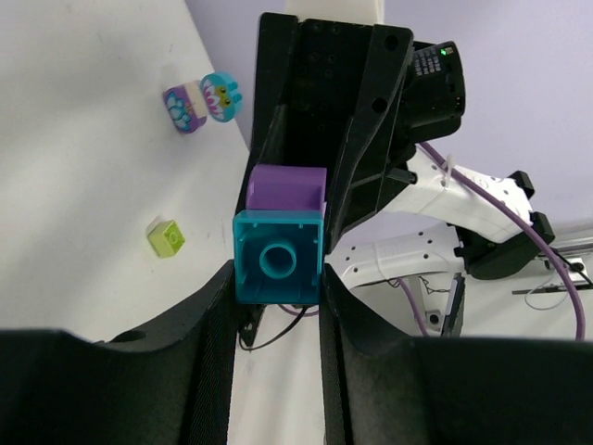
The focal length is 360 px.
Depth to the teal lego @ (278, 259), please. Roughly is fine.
133 millimetres
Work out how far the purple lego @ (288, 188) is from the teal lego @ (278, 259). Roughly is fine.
28 millimetres
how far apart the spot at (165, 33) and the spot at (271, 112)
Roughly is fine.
461 millimetres
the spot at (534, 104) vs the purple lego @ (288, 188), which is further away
The spot at (534, 104)
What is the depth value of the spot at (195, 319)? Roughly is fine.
86 millimetres
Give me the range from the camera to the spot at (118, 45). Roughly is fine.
425 millimetres
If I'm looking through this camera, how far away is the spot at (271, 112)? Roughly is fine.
171 millimetres
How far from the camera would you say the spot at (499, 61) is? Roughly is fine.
623 millimetres
